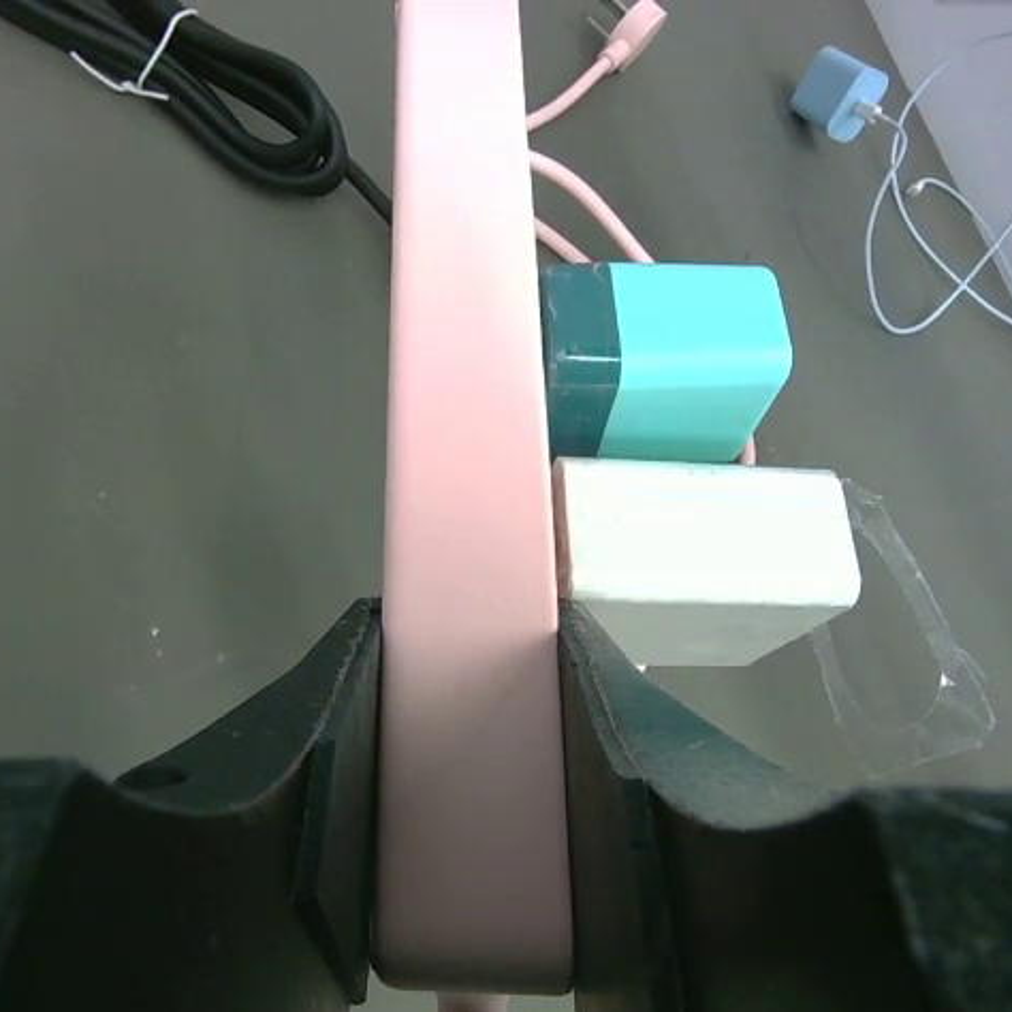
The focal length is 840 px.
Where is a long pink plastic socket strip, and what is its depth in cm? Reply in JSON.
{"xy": [477, 916], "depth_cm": 10.8}
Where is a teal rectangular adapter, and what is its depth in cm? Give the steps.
Pixel: (665, 353)
Edge pixels: (546, 361), (791, 365)
Size in pixels = sqrt((791 - 546)**2 + (365 - 361)**2) = 245 px
Real size ~ 4.4 cm
Distance from the camera = focal length * real size / size in pixels = 840 * 4.4 / 245 = 15.1 cm
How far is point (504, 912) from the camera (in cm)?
10.8
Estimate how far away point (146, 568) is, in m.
0.253
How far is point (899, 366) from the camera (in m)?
0.509
